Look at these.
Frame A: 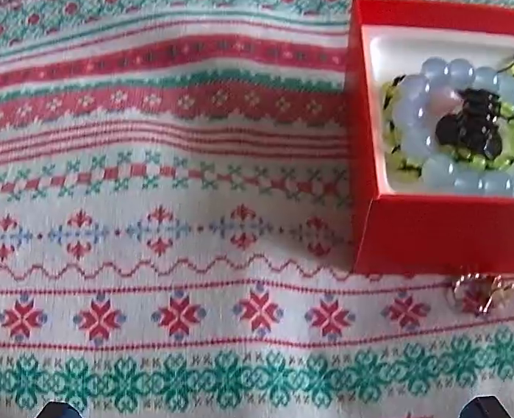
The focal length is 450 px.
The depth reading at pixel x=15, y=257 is 181 millimeters.
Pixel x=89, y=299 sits 178 millimeters from the camera.
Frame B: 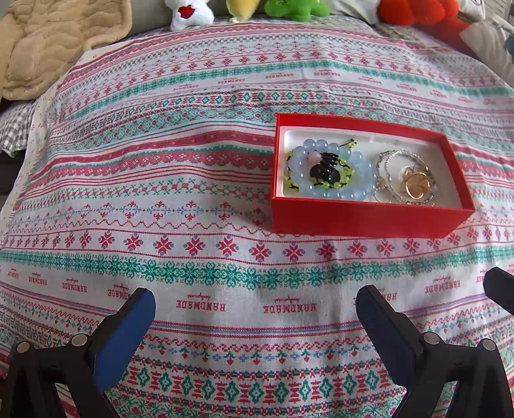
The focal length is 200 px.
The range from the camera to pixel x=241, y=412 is 121 millimeters.
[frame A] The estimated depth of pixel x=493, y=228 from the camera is 157 millimeters.
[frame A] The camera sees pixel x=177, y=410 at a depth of 162 millimeters.
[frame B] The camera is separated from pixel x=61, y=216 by 194 millimeters.
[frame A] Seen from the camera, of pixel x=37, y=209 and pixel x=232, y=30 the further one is pixel x=232, y=30.
